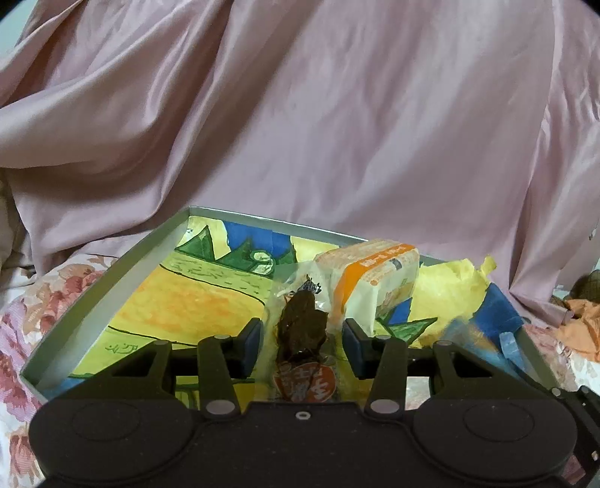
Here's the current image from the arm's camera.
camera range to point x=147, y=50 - 18.5 cm.
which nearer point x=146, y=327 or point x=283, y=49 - Point x=146, y=327.
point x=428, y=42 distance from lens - 25.0 cm.
